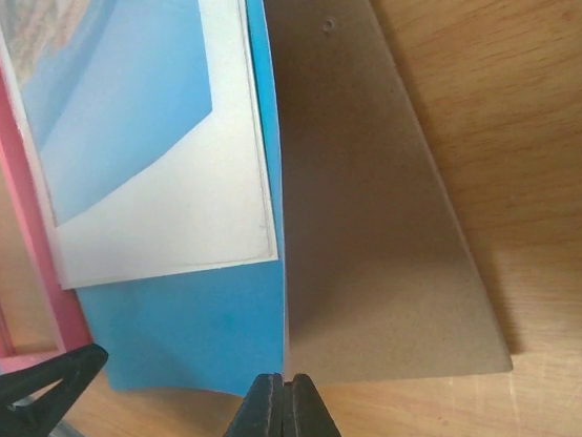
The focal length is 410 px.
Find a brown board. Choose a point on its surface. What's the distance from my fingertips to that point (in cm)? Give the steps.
Where the fingertips would meet: at (284, 395), depth ≈ 9.5 cm
Brown board: at (390, 241), depth ≈ 12.9 cm
Ahead = object depth − fingertip depth = 12.9 − 9.5 = 3.4 cm
Right of the fingertips ≈ 3.3 cm
Down from the fingertips ≈ -3.6 cm
Straight-line distance = √(ahead² + right² + down²) = √(3.4² + 3.3² + (-3.6)²) = 6.0 cm
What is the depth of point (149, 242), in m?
0.236
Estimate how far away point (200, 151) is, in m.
0.186
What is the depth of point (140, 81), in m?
0.208
